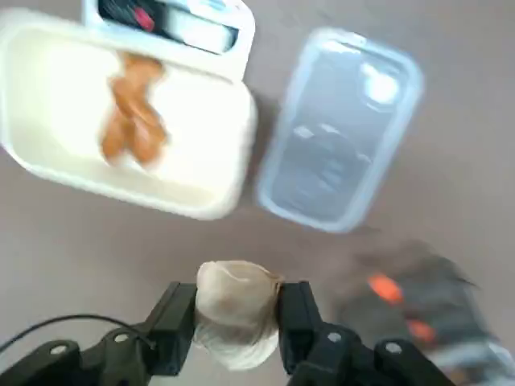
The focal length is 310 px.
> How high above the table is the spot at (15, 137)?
0.09 m
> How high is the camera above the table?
0.32 m
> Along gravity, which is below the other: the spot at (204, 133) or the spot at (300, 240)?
the spot at (300, 240)
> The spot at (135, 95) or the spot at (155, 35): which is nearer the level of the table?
the spot at (155, 35)
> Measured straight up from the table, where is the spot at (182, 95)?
0.04 m
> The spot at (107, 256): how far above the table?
0.00 m
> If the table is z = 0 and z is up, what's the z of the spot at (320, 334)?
0.25 m
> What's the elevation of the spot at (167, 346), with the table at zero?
0.25 m
